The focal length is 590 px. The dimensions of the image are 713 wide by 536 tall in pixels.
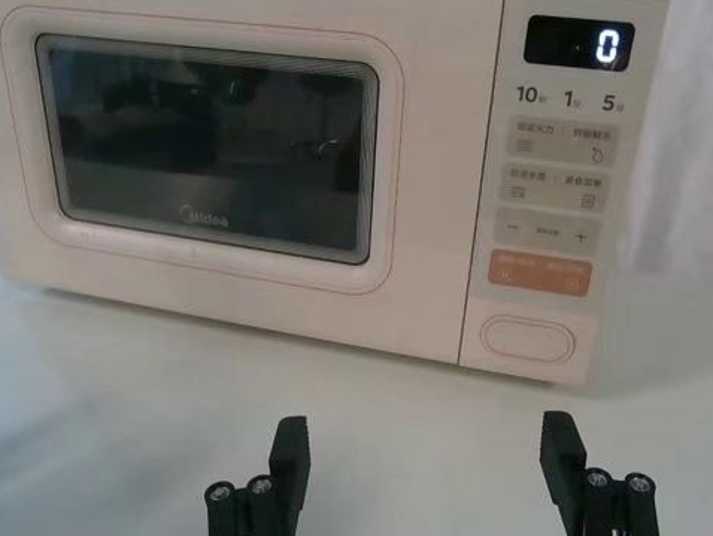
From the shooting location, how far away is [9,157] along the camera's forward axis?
1.333ft

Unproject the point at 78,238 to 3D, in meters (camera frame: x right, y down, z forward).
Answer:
(-0.193, -0.021, 0.420)

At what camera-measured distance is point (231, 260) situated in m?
0.396

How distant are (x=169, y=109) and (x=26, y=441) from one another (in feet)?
0.663

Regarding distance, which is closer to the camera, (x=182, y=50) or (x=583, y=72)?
(x=583, y=72)

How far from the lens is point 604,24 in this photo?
0.273 m

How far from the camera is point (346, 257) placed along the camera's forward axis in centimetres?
37.4

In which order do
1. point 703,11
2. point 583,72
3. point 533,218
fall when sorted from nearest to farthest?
point 583,72 → point 533,218 → point 703,11

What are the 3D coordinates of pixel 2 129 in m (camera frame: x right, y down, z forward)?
(-0.234, -0.092, 0.399)

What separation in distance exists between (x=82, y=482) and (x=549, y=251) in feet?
0.894

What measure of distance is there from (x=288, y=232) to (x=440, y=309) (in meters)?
0.108

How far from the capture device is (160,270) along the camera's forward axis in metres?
0.414

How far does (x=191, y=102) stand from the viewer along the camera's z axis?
35.8 centimetres

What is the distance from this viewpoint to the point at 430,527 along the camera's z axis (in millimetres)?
287

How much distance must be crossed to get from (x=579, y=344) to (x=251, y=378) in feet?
0.674

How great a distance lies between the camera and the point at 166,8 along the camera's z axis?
332 millimetres

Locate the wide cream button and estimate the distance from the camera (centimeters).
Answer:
(528,336), 35.7 centimeters

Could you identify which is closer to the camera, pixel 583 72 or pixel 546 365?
pixel 583 72
